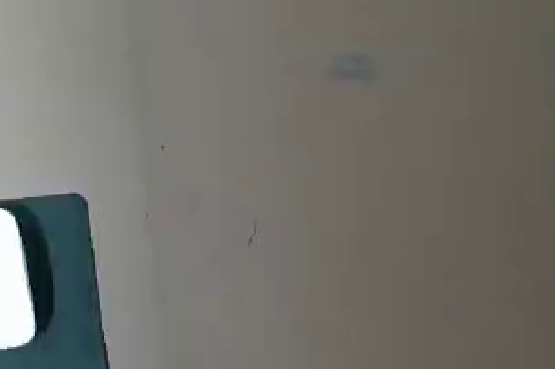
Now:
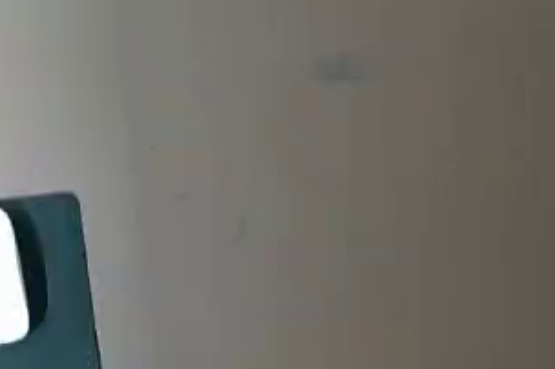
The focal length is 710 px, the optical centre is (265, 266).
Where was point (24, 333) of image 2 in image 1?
[30, 337]
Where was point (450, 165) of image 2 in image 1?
[468, 167]
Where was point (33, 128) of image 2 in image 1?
[40, 128]
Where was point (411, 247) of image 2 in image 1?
[428, 252]
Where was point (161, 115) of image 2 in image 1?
[171, 115]
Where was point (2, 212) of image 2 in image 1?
[9, 214]
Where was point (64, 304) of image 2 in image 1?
[71, 308]
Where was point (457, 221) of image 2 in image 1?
[475, 225]
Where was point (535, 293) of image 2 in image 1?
out of view
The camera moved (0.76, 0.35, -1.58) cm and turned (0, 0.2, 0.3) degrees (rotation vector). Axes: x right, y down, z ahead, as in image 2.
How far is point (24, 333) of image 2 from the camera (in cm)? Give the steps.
Same point in image 1: (30, 337)
Lens distortion: small
Corrected for the turn = (30, 337) rotated by (0, -0.2, -0.3) degrees = (28, 338)
Parallax in y = 338 - 333 = 5 px, too small to triangulate
Estimated depth ≈ 58.7 cm
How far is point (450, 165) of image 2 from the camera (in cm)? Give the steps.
Same point in image 1: (468, 167)
Lens distortion: small
Corrected for the turn = (468, 167) rotated by (0, -0.2, -0.3) degrees = (465, 166)
Parallax in x = 465 - 450 = 15 px
Pixels from centre = 465 - 265 = 200 px
Depth = (focal length * move right - pixels from centre * move ahead) / parallax = (710 * 0.76 - 200 * (-1.58)) / 15 = (539.6 - (-316)) / 15 = 855.6 / 15 = 57.0 cm
